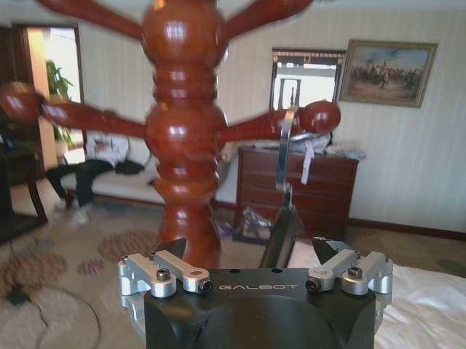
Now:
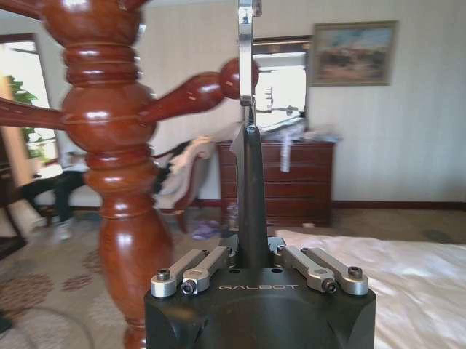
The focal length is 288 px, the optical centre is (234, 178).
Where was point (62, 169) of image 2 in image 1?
[86, 155]
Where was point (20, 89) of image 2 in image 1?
[59, 75]
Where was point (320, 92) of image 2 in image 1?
[348, 108]
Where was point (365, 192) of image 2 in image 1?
[383, 213]
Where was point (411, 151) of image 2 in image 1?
[436, 177]
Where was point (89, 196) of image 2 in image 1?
[107, 185]
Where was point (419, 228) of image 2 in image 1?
[436, 257]
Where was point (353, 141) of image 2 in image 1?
[376, 160]
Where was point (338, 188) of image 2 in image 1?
[356, 206]
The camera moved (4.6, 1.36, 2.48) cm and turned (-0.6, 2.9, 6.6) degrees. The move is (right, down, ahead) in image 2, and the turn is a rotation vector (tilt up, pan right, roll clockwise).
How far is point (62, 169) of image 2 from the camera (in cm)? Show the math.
In image 1: (86, 155)
Lens distortion: small
Without the rotation = (86, 155) rotated by (0.6, -2.9, -6.6) degrees = (65, 170)
Parallax in x = 65 − 62 = 3 px, too small to triangulate
Depth ≈ 334.8 cm
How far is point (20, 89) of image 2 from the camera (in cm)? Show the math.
In image 1: (59, 75)
Lens distortion: small
Without the rotation = (59, 75) rotated by (0.6, -2.9, -6.6) degrees = (26, 90)
Parallax in x = 26 − 20 = 6 px, too small to triangulate
Depth ≈ 386.0 cm
